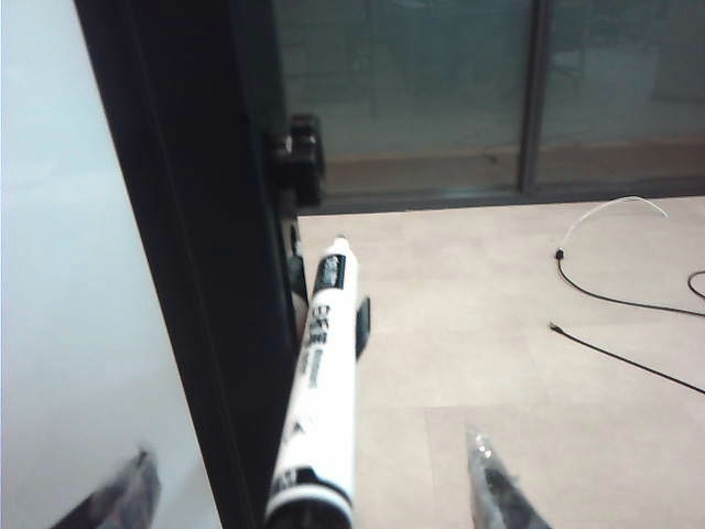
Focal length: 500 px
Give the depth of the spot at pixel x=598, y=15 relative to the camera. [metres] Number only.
1.9
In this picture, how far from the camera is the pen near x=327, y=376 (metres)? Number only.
0.1
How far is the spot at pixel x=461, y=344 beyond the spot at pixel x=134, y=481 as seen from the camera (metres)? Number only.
1.3
